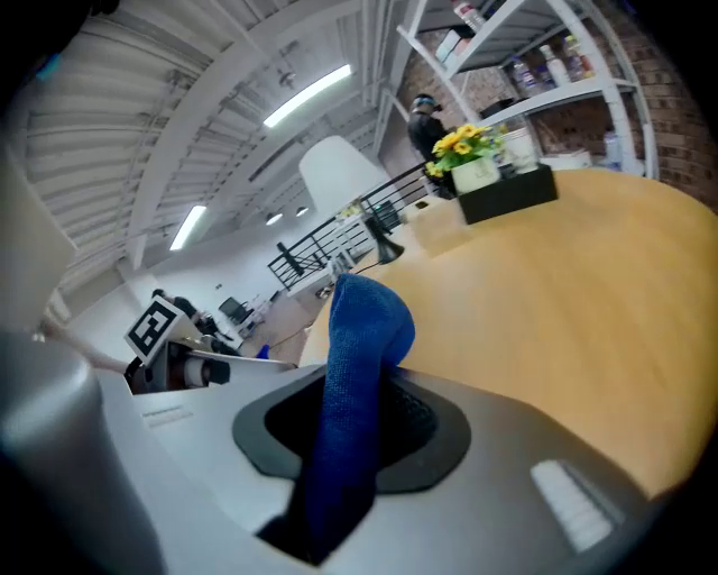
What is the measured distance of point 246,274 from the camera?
398.9 cm

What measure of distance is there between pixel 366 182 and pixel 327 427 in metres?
0.42

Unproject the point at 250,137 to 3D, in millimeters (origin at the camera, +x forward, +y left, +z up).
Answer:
(1993, 1716, 2364)

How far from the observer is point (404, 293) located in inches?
12.80

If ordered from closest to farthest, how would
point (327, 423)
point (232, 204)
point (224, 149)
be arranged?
point (327, 423) < point (224, 149) < point (232, 204)

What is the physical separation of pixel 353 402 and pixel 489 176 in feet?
1.76

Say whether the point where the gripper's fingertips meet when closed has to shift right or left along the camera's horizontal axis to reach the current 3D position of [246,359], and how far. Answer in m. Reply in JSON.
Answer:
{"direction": "left", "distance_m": 0.088}

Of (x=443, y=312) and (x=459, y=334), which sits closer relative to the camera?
(x=459, y=334)

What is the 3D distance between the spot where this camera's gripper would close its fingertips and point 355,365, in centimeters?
3.1

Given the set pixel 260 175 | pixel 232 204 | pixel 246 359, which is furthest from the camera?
pixel 232 204

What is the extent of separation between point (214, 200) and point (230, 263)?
161.9cm

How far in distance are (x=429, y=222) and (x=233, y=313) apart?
405.5 centimetres

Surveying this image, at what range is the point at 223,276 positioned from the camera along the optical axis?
3531mm

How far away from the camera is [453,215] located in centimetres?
37.7

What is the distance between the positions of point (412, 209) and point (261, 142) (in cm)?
341.7

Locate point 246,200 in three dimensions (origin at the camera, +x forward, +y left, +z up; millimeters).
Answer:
(3726, 2857, 2136)

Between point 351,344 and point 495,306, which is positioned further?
point 495,306

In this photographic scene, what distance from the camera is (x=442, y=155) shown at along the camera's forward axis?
15.13 inches

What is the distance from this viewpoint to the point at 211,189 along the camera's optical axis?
2.45 m

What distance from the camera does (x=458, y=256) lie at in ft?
1.02

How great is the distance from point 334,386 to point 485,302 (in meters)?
0.22

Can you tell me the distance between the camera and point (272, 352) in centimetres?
216.7

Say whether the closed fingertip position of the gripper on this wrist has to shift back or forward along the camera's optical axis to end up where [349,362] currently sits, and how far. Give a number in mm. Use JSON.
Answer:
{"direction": "back", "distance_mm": 28}

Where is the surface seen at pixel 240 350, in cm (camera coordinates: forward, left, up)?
(293.6, 234.9, -139.8)

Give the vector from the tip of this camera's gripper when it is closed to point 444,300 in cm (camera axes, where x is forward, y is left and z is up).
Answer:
(14.0, -14.6, 2.5)

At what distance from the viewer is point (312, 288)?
3351 millimetres

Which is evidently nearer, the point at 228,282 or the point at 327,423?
the point at 327,423
